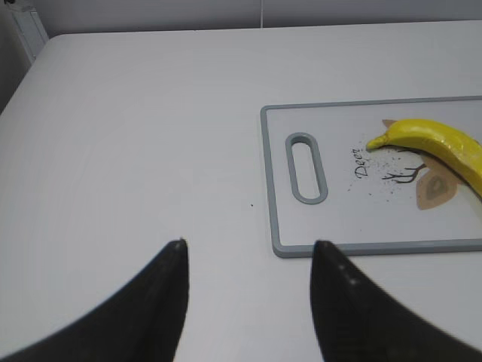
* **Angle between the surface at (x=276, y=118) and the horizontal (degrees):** 0
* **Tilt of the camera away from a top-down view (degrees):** 39
